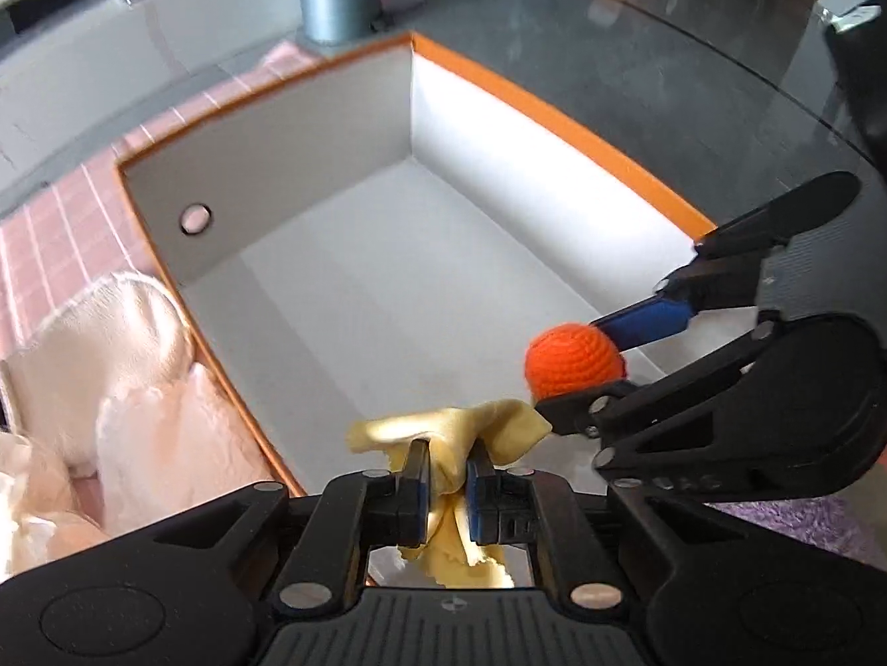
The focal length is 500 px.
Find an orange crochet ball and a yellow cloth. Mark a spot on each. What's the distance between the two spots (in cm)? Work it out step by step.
Orange crochet ball: pixel (570, 356), depth ≈ 20.0 cm
Yellow cloth: pixel (511, 428), depth ≈ 14.8 cm
Offset in the image plane ≈ 3.6 cm
Depth offset = 20.0 - 14.8 = 5.2 cm
Straight-line distance = sqrt(offset in the image plane^2 + depth offset^2) = sqrt(3.6^2 + 5.2^2) = 6.3 cm
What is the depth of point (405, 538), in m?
0.099
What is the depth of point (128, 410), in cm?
21.3
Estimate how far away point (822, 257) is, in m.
0.114
